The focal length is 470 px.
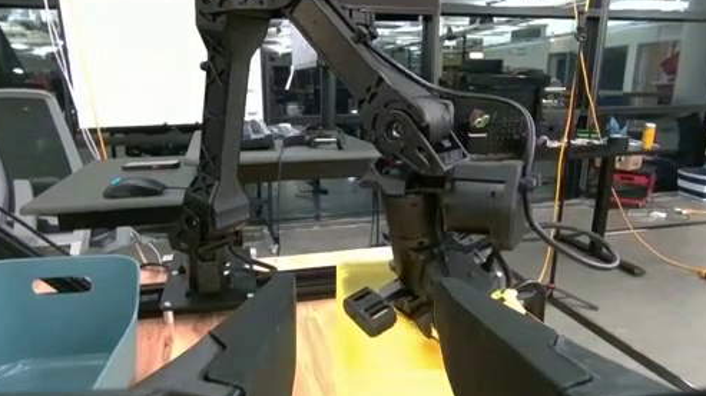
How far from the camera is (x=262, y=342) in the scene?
0.226 feet

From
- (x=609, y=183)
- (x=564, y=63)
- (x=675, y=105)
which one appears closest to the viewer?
(x=609, y=183)

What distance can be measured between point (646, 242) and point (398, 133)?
148.47 inches

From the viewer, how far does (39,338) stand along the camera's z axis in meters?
0.478

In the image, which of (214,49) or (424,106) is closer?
(424,106)

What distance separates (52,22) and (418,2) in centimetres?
245.8

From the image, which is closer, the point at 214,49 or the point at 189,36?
the point at 214,49

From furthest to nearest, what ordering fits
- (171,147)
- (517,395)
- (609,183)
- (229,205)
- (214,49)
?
(609,183), (171,147), (229,205), (214,49), (517,395)

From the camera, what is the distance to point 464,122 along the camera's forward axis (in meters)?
2.308

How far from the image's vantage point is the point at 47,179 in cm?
188.5

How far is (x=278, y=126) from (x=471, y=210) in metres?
1.007

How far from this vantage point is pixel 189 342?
53.7cm

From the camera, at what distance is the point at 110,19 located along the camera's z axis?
244.1cm

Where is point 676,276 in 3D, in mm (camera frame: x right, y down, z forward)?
(1992, 488, 2890)

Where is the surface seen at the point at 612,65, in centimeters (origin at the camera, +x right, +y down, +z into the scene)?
(253.2, -130.0, 464.4)

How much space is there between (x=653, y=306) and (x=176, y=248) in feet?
8.878

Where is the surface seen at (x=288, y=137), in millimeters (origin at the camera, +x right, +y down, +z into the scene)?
(-165, -153, 1182)

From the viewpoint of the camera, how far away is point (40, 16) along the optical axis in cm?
284.5

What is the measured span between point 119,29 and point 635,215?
13.835ft

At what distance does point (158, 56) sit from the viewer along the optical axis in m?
2.527

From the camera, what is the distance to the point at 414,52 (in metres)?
3.641

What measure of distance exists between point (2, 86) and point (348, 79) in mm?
3347
